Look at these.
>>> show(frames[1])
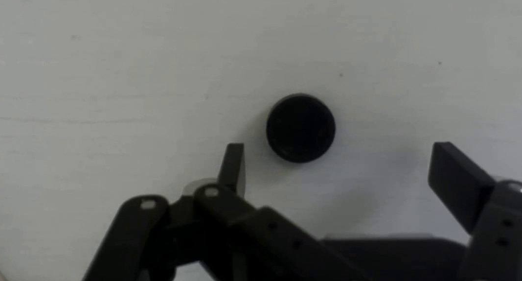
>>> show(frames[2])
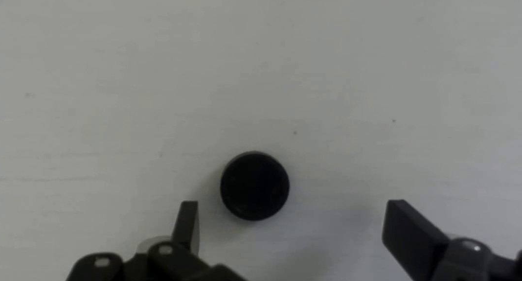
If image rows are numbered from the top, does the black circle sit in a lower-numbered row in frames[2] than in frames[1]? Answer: No
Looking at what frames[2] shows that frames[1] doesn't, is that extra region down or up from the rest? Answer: Up
